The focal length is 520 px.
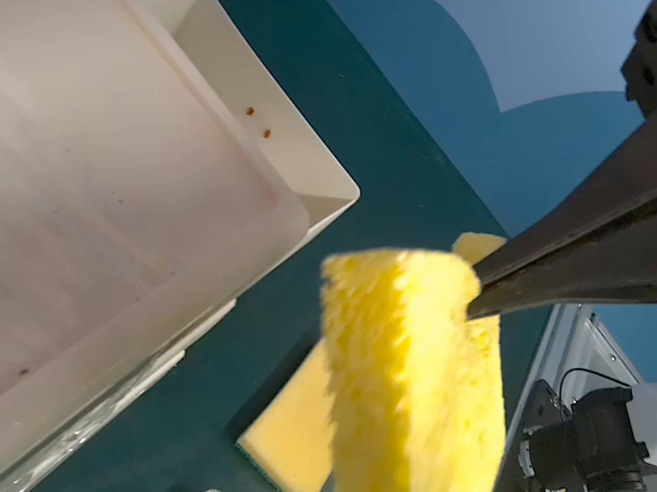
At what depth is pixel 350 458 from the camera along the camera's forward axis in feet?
0.31

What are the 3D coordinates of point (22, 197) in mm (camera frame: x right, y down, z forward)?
(-86, -13, 164)

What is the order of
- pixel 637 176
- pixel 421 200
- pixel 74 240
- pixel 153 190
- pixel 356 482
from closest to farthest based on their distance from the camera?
pixel 356 482 → pixel 637 176 → pixel 74 240 → pixel 153 190 → pixel 421 200

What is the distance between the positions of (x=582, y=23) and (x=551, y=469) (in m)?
0.47

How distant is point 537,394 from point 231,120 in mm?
514

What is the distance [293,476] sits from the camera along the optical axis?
38.7cm

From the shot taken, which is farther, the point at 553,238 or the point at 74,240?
the point at 74,240

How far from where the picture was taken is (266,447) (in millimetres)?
386

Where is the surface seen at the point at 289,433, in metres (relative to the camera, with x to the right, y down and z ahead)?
(-0.026, 0.130, 0.398)

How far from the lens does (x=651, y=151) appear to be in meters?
0.13

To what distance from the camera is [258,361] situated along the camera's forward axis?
43.2 centimetres

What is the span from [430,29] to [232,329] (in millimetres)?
457

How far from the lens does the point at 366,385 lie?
94 millimetres

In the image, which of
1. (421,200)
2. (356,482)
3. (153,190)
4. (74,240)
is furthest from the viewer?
(421,200)

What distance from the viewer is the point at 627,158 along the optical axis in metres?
0.13

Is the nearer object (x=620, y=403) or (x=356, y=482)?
(x=356, y=482)

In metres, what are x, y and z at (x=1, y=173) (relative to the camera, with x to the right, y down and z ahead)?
(-0.092, -0.020, 0.164)

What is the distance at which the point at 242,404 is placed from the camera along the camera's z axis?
1.345 feet

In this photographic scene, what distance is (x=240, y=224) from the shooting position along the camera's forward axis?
0.658 ft

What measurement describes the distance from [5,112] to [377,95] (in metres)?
0.54

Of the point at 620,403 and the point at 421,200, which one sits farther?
the point at 421,200

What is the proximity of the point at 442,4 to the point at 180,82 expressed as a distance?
0.54 metres

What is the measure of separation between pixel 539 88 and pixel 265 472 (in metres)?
0.53
